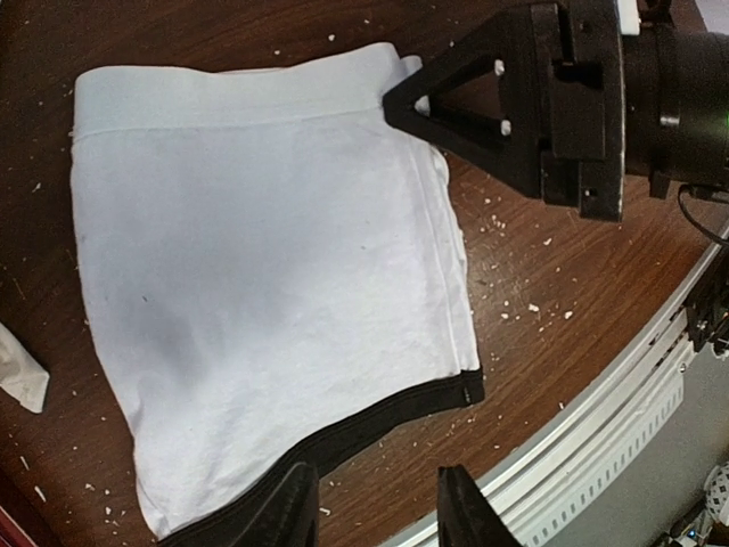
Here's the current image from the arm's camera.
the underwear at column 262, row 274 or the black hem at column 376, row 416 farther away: the black hem
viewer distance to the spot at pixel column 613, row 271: 24.1 cm
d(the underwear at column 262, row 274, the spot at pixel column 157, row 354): 5.8 cm
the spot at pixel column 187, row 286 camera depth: 14.7 cm
